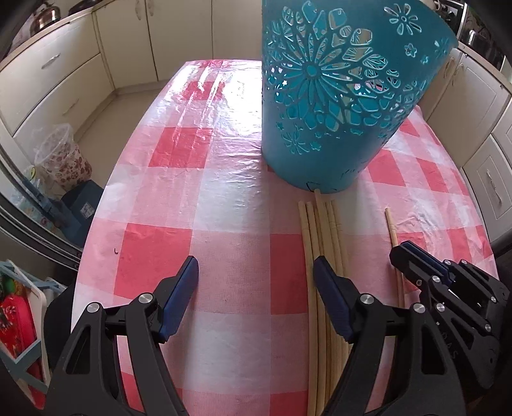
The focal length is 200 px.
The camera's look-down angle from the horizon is 61°.
